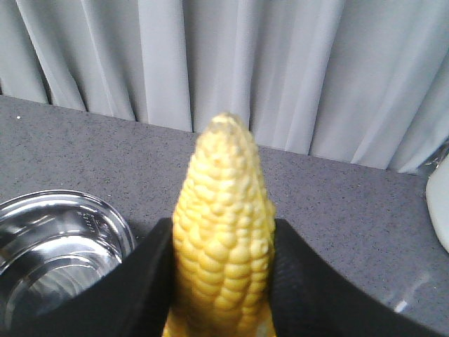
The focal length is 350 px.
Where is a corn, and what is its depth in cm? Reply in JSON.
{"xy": [223, 215], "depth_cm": 9.9}
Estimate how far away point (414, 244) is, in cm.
57.3
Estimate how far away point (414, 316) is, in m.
0.498
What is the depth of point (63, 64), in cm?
69.8
